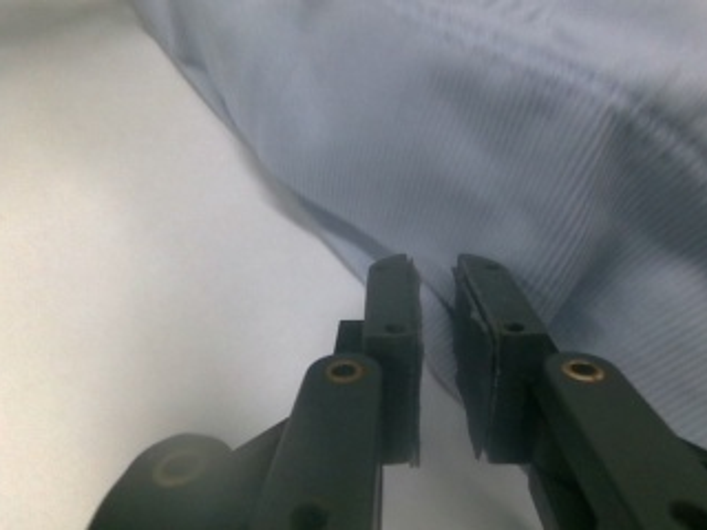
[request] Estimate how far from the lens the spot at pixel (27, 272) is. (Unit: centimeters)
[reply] 15.6
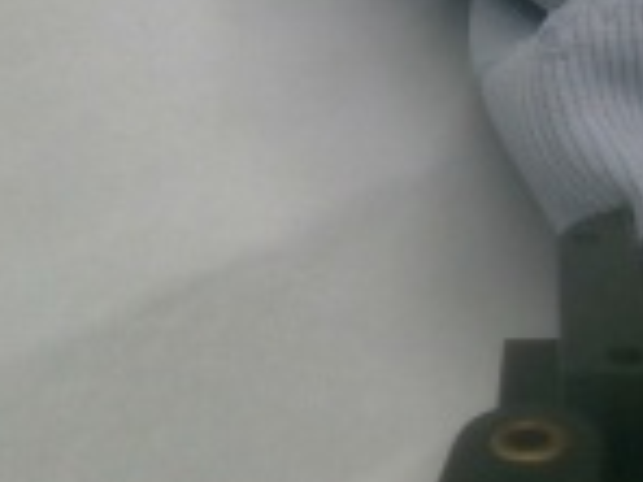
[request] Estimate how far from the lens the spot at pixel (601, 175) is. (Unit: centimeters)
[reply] 10.3
